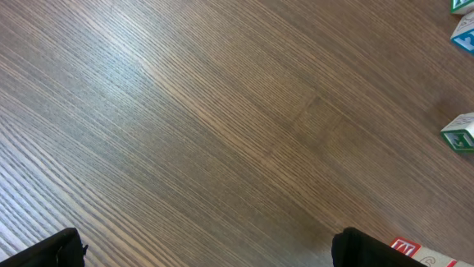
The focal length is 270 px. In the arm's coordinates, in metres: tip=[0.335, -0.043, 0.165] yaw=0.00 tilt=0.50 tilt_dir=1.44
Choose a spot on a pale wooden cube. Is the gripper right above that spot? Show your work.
Pale wooden cube: pixel (458, 131)
Going straight down, the gripper lands at: (199, 188)
Error right in the image ≈ 0.265 m
Error up in the image ≈ 0.061 m
Image right, in the arm's axes = (cos(yaw), sin(yaw)) = (cos(0.00), sin(0.00)) = (1.000, 0.000)
Image up, in the arm's axes = (-sin(yaw), cos(yaw)) = (0.000, 1.000)
Move = error right × image right + error up × image up = 0.265 × (1.000, 0.000) + 0.061 × (0.000, 1.000) = (0.265, 0.061) m
New position = tip + move = (0.335, -0.043) + (0.265, 0.061) = (0.600, 0.018) m
Length of the move = √(0.265² + 0.061²) = 0.272 m
Lined up (within 0.02 m)? 0.272 ≥ 0.02, so no
